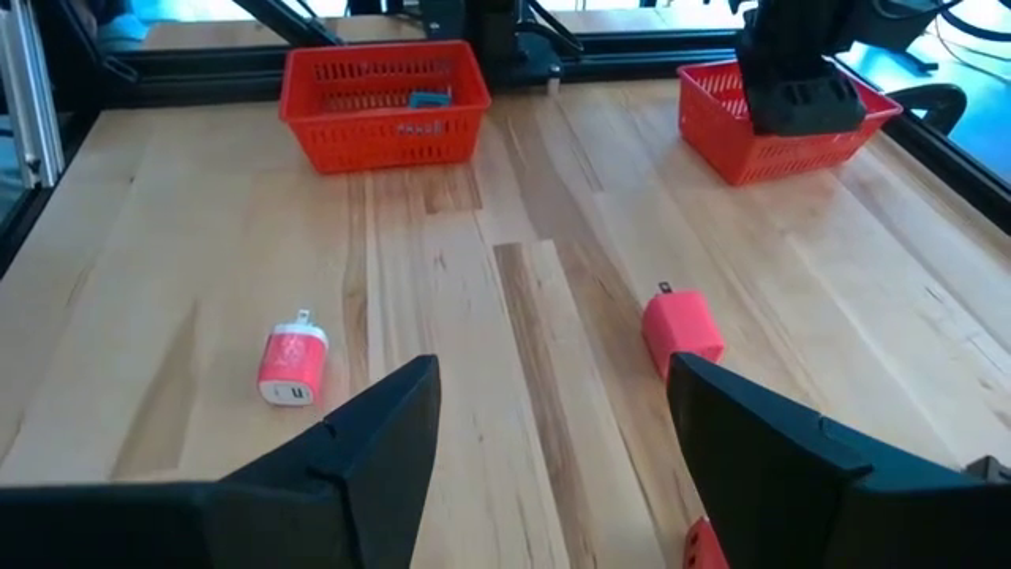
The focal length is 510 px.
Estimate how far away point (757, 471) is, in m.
0.074
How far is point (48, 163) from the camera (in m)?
0.384
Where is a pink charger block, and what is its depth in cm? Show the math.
Position in the image: (680, 324)
Edges: (645, 339), (710, 314)
Apparent span = √((710 - 645)² + (339 - 314)²) = 70 px
Physical span ≈ 4.0 cm
Depth = focal length · physical span / apparent span = 510 · 4.0 / 70 = 29.1 cm
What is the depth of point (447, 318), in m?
0.326
